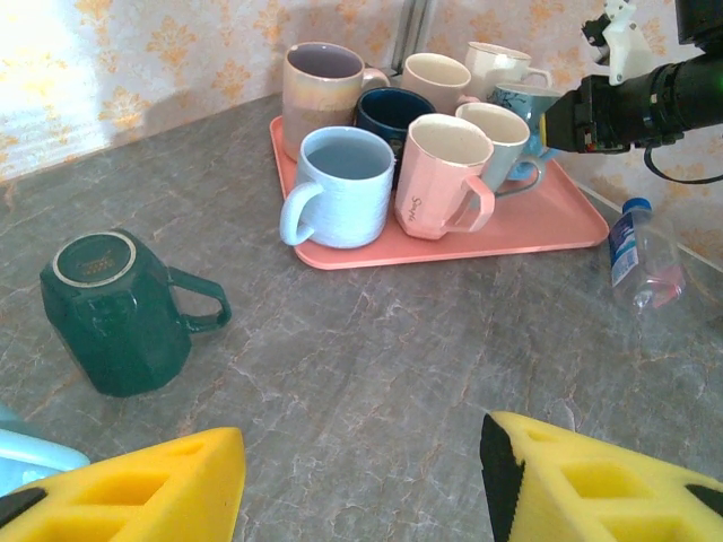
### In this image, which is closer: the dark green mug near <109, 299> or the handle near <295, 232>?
Depth-wise, of the dark green mug near <109, 299> and the handle near <295, 232>, the nearer is the dark green mug.

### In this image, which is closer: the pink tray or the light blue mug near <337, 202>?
Depth-wise, of the pink tray and the light blue mug near <337, 202>, the nearer is the light blue mug.

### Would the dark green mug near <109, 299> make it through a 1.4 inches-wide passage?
No.

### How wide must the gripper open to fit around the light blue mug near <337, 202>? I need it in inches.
In reality, the light blue mug near <337, 202> is 3.6 inches wide.

